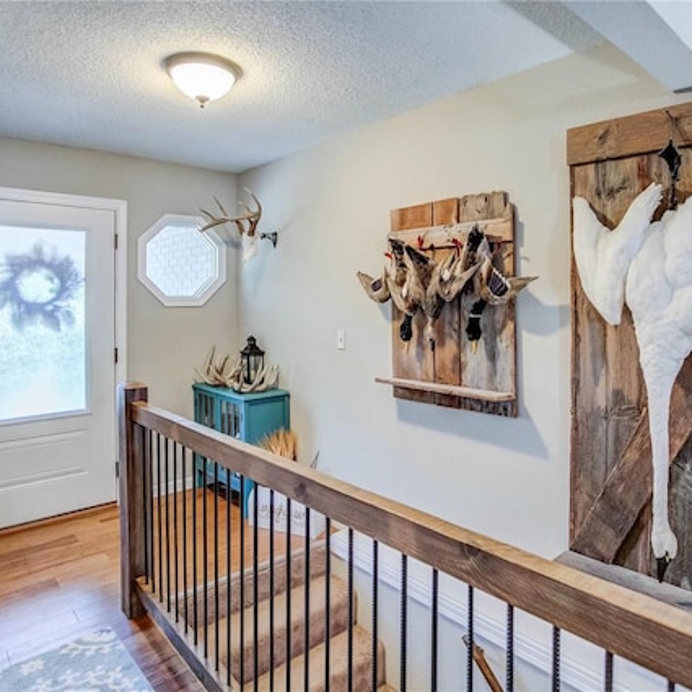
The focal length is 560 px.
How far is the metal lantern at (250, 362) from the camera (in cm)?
399.8
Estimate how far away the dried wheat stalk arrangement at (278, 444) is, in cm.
358.0
